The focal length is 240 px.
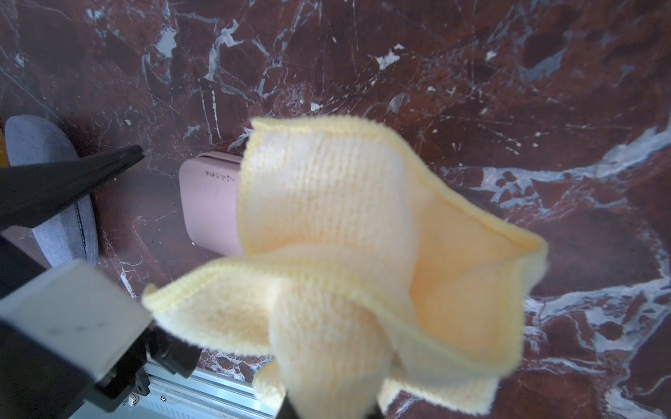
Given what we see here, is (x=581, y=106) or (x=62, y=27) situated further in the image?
(x=62, y=27)

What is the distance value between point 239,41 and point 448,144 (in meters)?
0.148

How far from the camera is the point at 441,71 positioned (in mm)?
130

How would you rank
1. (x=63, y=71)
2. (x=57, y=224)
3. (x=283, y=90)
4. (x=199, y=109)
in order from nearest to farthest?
(x=283, y=90) → (x=199, y=109) → (x=63, y=71) → (x=57, y=224)

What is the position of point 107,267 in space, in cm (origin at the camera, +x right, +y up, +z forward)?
(-27.7, -6.7, 29.4)

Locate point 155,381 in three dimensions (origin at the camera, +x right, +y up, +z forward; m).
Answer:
(-0.265, -0.245, 0.360)

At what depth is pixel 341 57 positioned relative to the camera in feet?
0.464

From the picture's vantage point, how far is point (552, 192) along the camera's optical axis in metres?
0.135

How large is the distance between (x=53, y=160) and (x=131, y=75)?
0.349 ft

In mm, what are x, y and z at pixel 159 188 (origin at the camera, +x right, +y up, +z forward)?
(-158, 19, 220)

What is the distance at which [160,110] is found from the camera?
19.1cm

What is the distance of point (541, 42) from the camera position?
0.377 ft

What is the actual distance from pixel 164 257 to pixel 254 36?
0.739 ft

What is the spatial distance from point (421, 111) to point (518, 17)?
56mm

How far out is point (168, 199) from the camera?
0.729 ft

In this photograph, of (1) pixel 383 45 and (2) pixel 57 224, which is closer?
(1) pixel 383 45

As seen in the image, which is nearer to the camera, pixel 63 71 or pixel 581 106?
pixel 581 106

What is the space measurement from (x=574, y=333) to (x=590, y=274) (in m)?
0.044

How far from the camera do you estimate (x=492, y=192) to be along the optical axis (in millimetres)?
144

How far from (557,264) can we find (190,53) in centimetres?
27.8

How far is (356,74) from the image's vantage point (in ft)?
0.467

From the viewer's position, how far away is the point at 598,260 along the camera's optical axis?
140 mm

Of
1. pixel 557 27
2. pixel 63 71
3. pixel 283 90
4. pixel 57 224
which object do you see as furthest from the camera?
pixel 57 224
